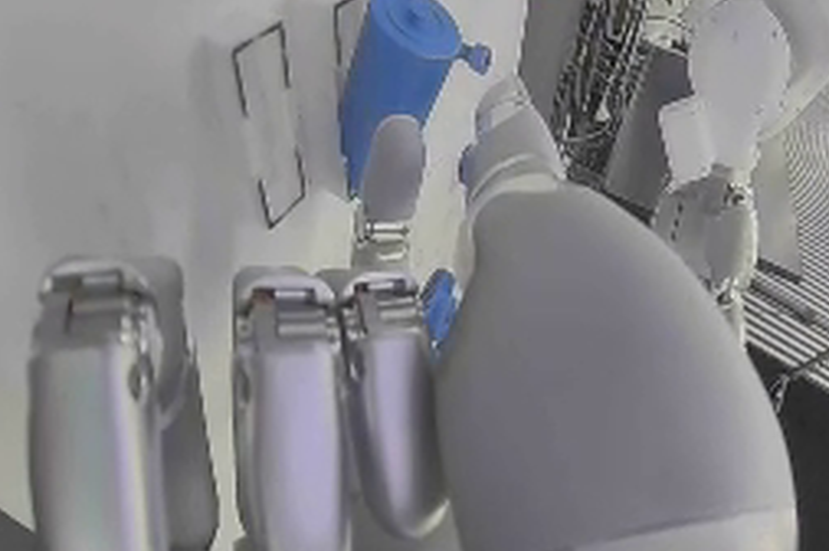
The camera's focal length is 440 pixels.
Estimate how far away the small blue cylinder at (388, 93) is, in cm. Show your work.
Real size ~ 2.9 cm
Edges: (348, 81), (430, 106)
Size in pixels = sqrt((430 - 348)**2 + (106 - 81)**2) = 86 px
Depth = focal length * real size / size in pixels = 440 * 2.9 / 86 = 14.8 cm
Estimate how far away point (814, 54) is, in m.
0.27
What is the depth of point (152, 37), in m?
0.09
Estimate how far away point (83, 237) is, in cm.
8.9
